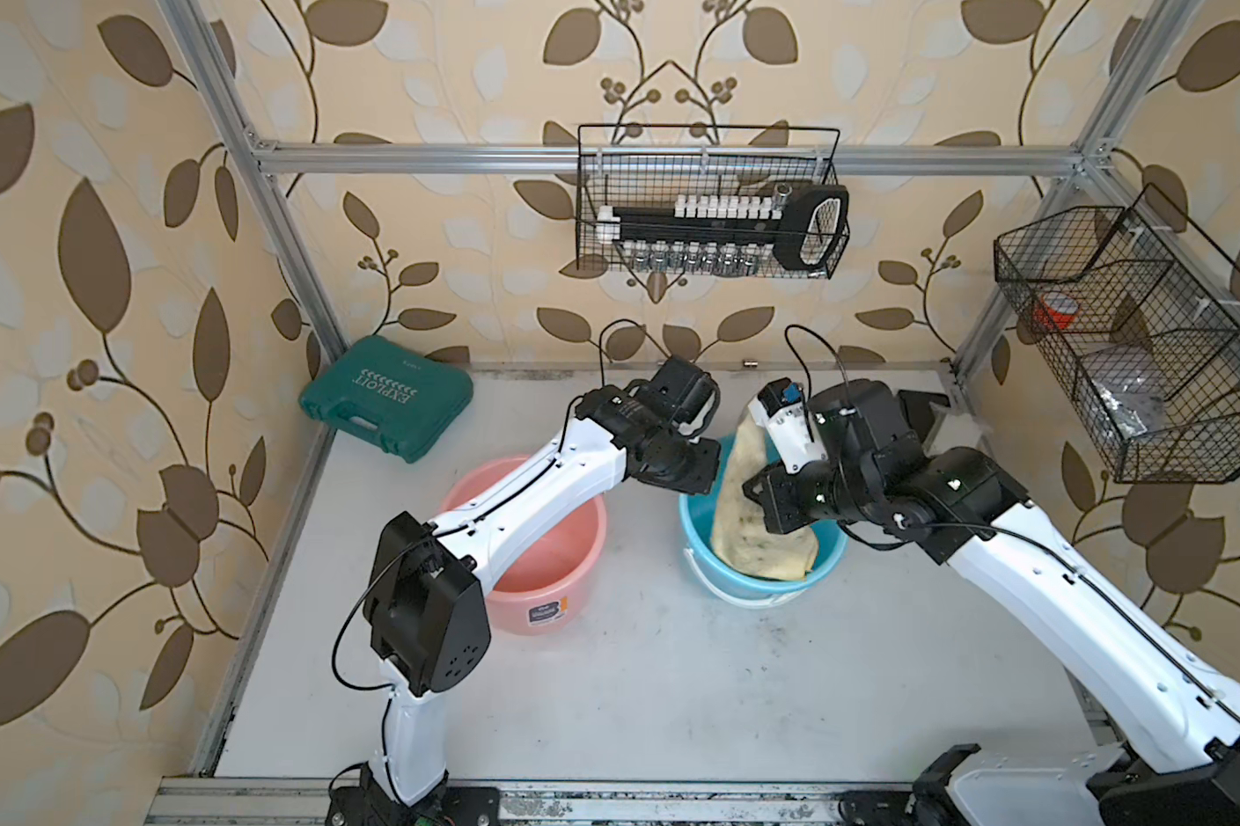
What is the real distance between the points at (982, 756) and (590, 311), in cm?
86.0
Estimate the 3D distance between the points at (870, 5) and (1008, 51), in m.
0.199
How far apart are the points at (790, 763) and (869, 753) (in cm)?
9.8
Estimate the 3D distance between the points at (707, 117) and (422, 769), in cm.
87.5
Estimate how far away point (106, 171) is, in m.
0.701
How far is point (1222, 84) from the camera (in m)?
0.741
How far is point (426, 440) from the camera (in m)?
1.087
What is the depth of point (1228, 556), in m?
0.734
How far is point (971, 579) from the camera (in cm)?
48.9
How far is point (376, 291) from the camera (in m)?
1.127
